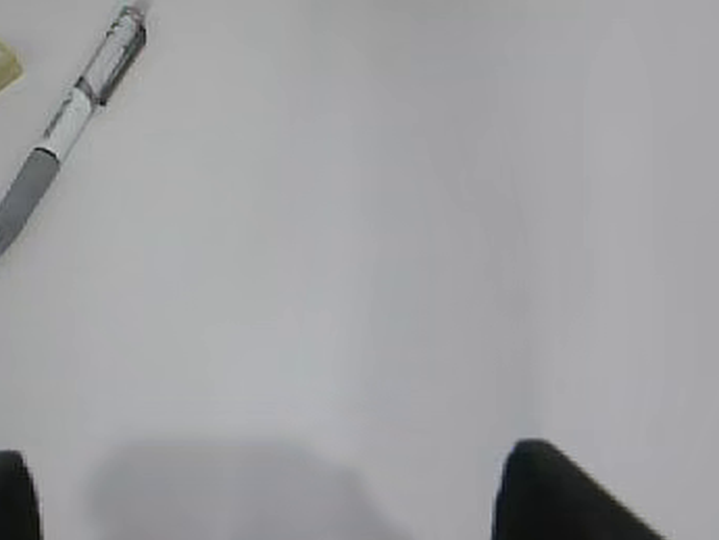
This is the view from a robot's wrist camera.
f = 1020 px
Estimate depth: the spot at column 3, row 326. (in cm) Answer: The spot at column 3, row 326 sits about 36.2 cm away.
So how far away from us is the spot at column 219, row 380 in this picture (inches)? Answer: It's roughly 14.1 in from the lens.
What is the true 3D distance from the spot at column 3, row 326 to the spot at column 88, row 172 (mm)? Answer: ~73 mm
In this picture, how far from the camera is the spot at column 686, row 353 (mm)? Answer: 375 mm, roughly.
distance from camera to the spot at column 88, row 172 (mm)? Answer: I'd estimate 399 mm.
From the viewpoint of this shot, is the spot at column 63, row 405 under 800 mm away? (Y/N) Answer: Y.
